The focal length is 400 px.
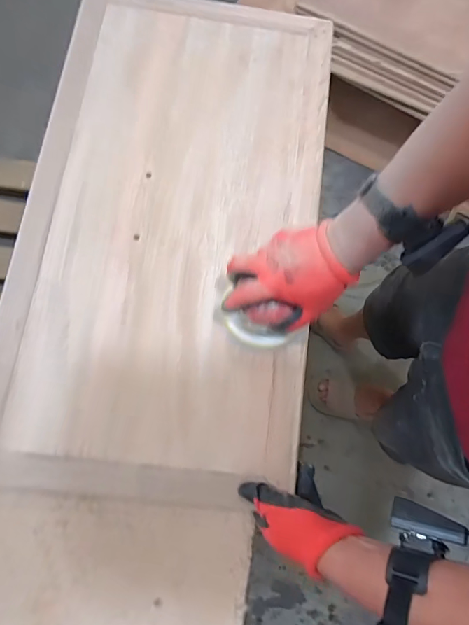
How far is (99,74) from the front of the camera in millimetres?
636

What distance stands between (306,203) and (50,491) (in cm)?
49.3

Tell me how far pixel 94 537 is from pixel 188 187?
18.27 inches

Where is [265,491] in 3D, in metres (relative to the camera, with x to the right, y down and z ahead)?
(0.040, 0.207, 0.462)

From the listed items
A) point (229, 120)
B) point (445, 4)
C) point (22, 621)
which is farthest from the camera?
point (445, 4)

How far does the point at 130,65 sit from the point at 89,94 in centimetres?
8.1

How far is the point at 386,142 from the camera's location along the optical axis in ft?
4.455

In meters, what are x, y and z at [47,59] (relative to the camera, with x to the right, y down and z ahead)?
(-0.648, -0.900, 1.505)

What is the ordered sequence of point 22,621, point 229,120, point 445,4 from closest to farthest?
point 22,621
point 229,120
point 445,4

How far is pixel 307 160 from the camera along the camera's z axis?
1.929ft

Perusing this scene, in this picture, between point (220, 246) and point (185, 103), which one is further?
point (185, 103)

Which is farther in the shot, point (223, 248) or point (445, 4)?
point (445, 4)

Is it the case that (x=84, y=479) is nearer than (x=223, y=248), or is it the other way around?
(x=84, y=479)

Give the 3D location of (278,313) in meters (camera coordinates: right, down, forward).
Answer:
(0.054, 0.001, 0.453)

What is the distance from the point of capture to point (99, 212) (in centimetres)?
56.8

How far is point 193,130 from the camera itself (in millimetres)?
609

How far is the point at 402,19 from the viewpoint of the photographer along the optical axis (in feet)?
3.130

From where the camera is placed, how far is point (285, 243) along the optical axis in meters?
0.439

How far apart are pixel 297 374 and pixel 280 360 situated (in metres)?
0.029

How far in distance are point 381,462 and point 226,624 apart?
0.877 meters

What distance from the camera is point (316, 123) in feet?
1.968

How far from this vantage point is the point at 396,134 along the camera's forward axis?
133.2cm

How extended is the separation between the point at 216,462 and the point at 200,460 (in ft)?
0.065
